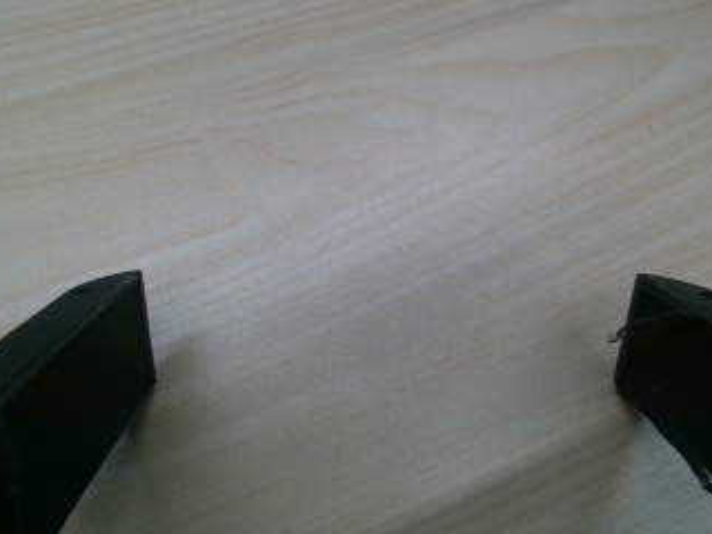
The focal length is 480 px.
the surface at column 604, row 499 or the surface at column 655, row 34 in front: The surface at column 604, row 499.
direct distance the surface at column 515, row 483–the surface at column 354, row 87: 10 cm.
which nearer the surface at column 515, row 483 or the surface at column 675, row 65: The surface at column 515, row 483.
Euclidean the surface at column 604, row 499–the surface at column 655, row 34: 13 cm.
